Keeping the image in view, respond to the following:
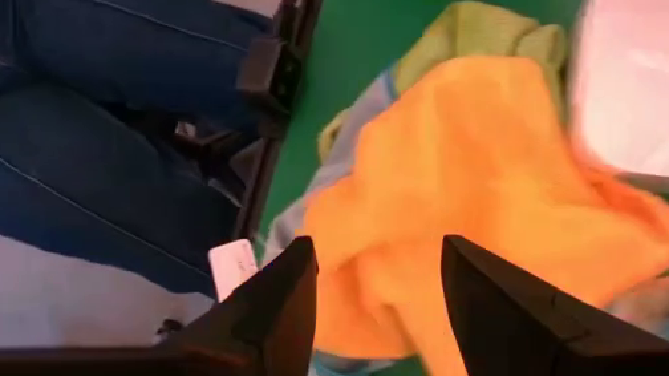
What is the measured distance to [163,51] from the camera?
524mm

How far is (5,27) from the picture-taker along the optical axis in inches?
19.38

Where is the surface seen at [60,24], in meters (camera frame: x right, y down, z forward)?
(-0.317, -0.189, 0.502)

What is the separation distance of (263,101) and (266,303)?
255mm

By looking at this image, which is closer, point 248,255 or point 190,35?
point 248,255

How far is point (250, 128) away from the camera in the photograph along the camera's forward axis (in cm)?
60.8

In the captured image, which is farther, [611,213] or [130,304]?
[130,304]

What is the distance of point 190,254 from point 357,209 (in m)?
0.387

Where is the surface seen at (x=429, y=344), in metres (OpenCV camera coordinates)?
(0.051, 0.084, 0.231)

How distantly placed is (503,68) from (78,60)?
1.607ft

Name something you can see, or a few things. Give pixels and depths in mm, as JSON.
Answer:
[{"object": "orange towel", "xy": [470, 191], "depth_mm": 237}, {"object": "lime green towel", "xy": [495, 25], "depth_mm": 299}]

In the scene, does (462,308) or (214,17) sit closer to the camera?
(462,308)

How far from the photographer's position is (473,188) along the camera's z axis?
0.238 m

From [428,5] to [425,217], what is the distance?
0.197 meters

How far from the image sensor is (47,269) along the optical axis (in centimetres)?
126.8

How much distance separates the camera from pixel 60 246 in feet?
1.714

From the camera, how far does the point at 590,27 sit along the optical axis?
239mm

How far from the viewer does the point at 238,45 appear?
547 mm
